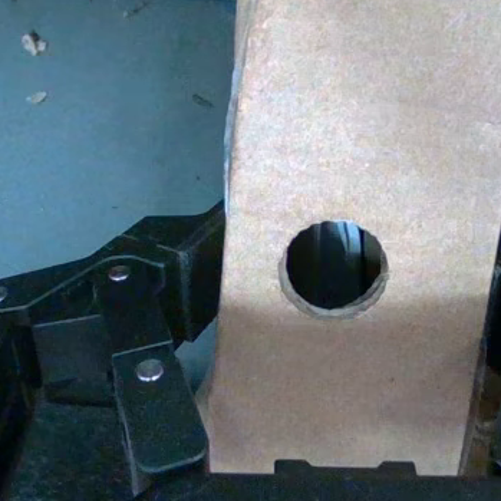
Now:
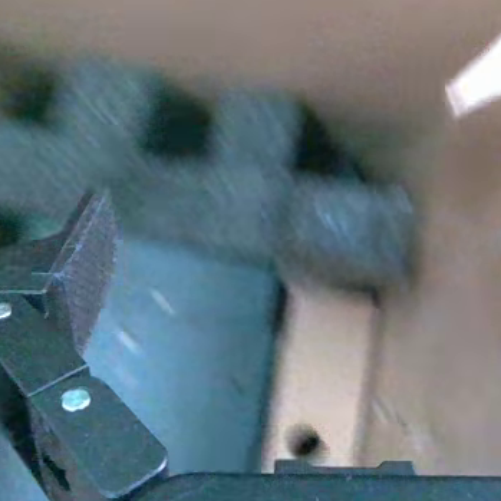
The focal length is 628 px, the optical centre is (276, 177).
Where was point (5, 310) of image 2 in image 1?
on the gripper
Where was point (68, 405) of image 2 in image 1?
on the gripper
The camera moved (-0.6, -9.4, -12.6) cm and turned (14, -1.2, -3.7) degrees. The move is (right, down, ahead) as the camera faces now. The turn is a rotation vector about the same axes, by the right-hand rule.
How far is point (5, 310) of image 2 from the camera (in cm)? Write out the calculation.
Same point in image 1: it moves with the camera, so can't triangulate
Depth by eye ≈ 10.1 cm
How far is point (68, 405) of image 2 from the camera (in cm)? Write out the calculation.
Same point in image 1: it moves with the camera, so can't triangulate
Depth by eye ≈ 8.1 cm
